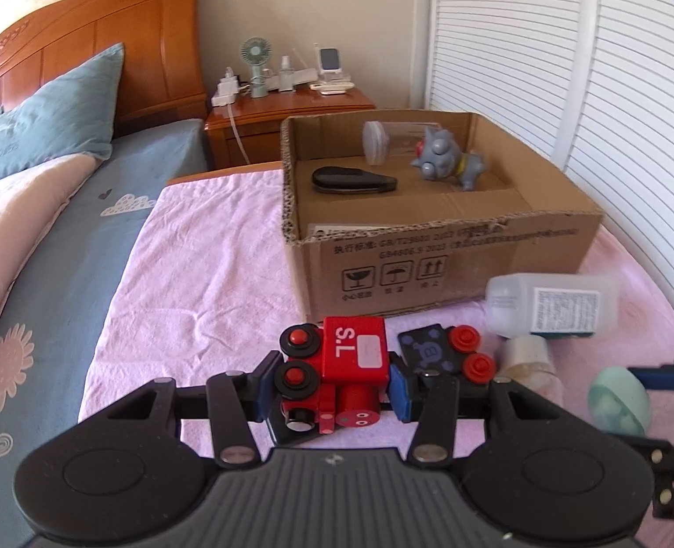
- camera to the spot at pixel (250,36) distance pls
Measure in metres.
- It's about 0.911 m away.
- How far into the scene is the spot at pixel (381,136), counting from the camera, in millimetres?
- 344 mm.
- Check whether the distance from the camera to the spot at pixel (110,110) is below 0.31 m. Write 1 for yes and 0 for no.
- 0
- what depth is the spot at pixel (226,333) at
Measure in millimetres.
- Close to 223 mm.
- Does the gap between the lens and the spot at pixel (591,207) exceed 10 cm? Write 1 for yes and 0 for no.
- 1
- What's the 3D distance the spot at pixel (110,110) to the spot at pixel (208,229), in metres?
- About 0.781 m.
